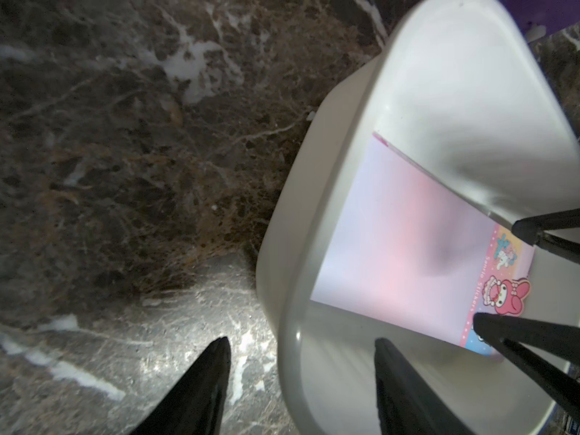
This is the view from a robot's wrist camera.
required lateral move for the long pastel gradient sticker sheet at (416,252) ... right
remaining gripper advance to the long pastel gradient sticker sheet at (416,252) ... 0.078 m
